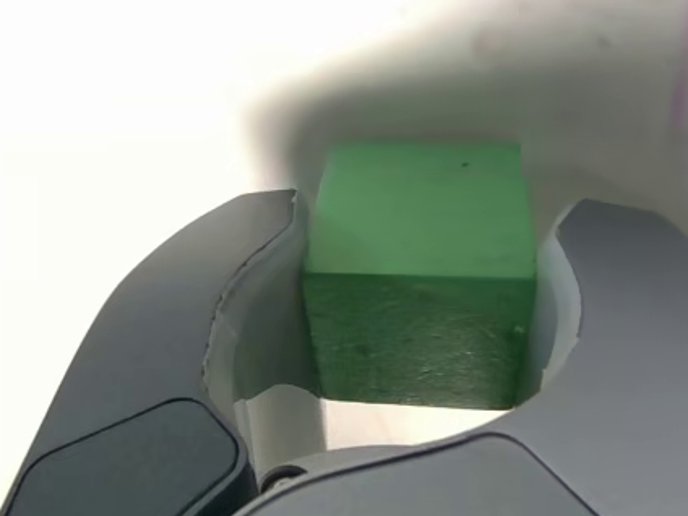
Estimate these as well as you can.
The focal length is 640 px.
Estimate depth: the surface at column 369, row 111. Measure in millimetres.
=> From the viewpoint of this photo, the surface at column 369, row 111 is 139 millimetres away.
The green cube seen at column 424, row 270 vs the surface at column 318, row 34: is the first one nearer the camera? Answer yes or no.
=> yes
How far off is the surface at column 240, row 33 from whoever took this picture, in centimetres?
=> The surface at column 240, row 33 sits 12.9 centimetres from the camera.
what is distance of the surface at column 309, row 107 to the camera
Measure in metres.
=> From where the picture was taken, the surface at column 309, row 107 is about 0.140 metres away.
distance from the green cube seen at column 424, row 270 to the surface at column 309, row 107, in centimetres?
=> As the crow flies, the green cube seen at column 424, row 270 to the surface at column 309, row 107 is 5.4 centimetres.
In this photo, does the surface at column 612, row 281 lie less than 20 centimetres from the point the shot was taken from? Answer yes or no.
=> yes
